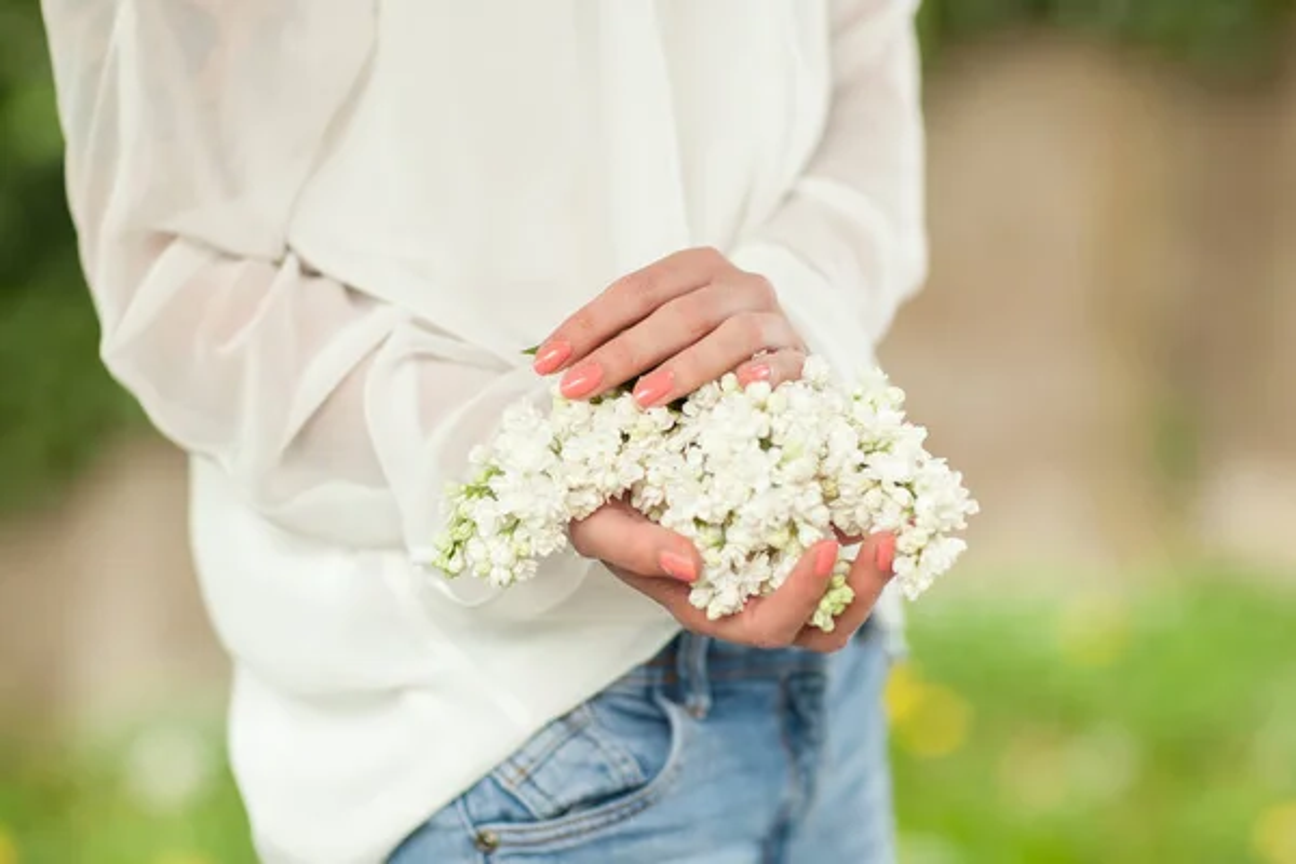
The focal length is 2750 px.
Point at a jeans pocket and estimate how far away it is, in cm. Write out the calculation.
Location: (582, 772)
Edges: (474, 830), (683, 716)
Size in pixels = sqrt((683 - 474)^2 + (830 - 716)^2) = 238 px
Actual size ≈ 13.7 cm
Distance from the camera = focal length * actual size / size in pixels = 2750 * 13.7 / 238 = 158.3 cm
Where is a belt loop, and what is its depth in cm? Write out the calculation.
Location: (694, 675)
Edges: (692, 633), (698, 718)
Size in pixels = sqrt((698 - 692)^2 + (718 - 633)^2) = 85 px
Actual size ≈ 5.0 cm
Distance from the camera = focal length * actual size / size in pixels = 2750 * 5.0 / 85 = 161.8 cm
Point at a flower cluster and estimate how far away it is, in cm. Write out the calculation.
Location: (718, 482)
Edges: (454, 487), (960, 482)
Size in pixels = sqrt((960 - 454)^2 + (487 - 482)^2) = 506 px
Actual size ≈ 26.1 cm
Distance from the camera = focal length * actual size / size in pixels = 2750 * 26.1 / 506 = 141.8 cm
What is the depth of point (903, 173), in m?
1.806
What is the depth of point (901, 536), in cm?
141.0
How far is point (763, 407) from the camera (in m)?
1.416
